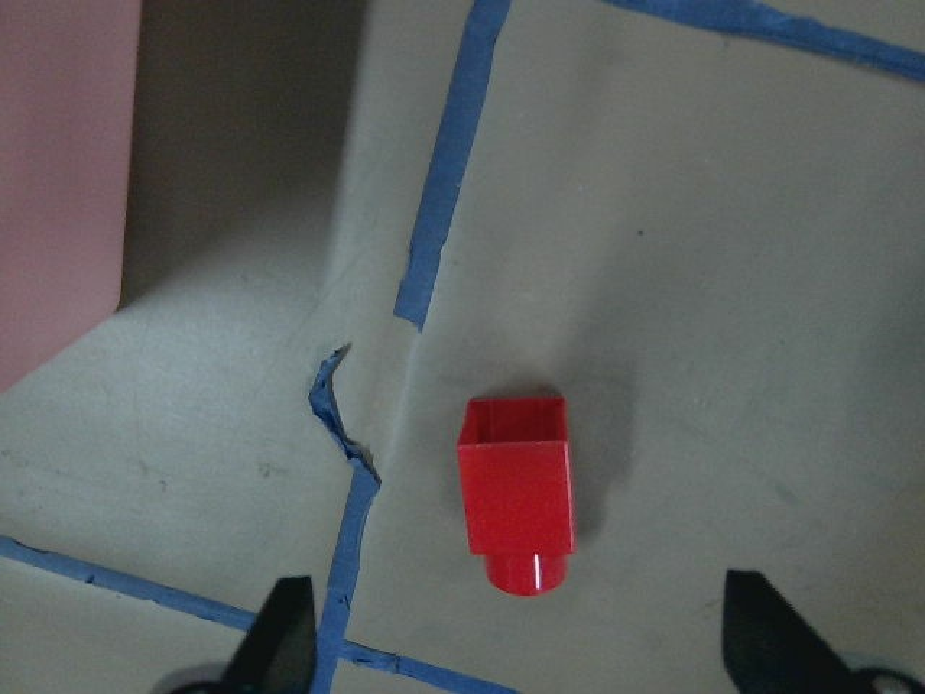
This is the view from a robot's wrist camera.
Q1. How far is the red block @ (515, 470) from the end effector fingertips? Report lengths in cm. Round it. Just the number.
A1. 4

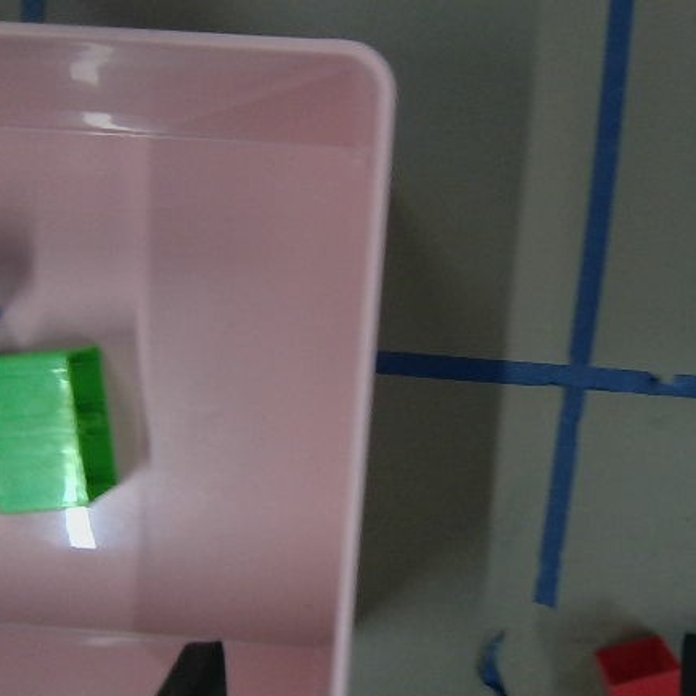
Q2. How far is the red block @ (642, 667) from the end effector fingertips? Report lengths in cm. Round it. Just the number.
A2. 20

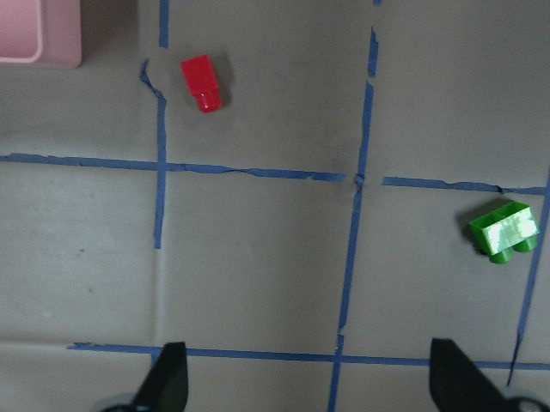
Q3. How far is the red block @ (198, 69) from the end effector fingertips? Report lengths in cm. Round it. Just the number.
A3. 35

